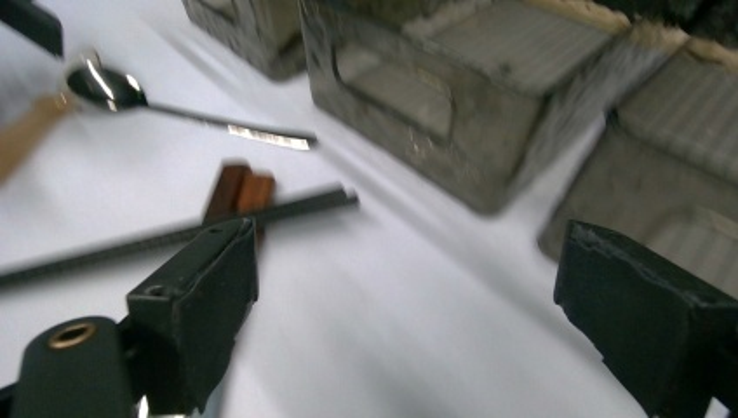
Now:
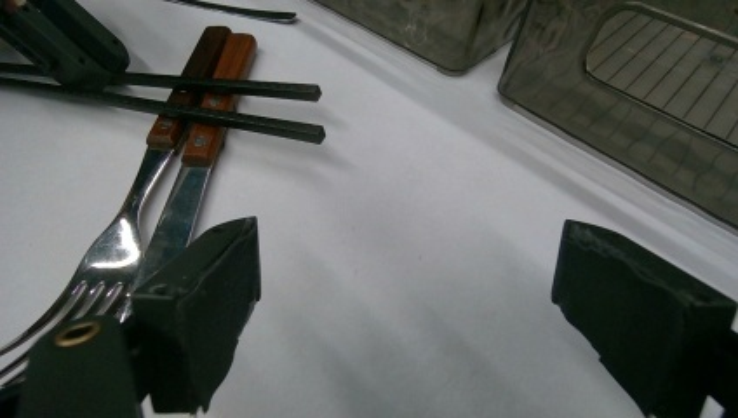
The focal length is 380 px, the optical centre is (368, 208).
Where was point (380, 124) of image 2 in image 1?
[409, 287]
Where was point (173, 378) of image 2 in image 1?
on the gripper
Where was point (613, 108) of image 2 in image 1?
hidden
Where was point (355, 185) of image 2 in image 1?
[385, 377]
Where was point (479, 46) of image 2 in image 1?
[513, 188]
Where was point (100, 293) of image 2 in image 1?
out of view
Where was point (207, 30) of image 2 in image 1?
[226, 170]
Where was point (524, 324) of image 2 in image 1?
out of view
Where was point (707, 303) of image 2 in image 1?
on the gripper
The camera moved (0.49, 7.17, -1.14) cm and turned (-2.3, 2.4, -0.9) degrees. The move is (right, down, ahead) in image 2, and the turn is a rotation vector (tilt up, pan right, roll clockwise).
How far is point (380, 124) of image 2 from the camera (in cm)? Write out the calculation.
Same point in image 1: (409, 287)
Lens distortion: small
Corrected for the turn = (409, 287) rotated by (2.3, -2.4, 0.9) degrees = (392, 271)
Disparity in y = 271 - 124 = 147 px
Pixels from centre = 271 - 208 = 63 px
Depth = (focal length * move down - pixels from centre * move ahead) / disparity = (380 * 7.17 - 63 * (-1.14)) / 147 = (2724.6 - (-71.82)) / 147 = 2796.42 / 147 = 19.0 cm
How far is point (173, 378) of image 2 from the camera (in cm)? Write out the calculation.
Same point in image 1: it moves with the camera, so can't triangulate
Depth ≈ 6.3 cm
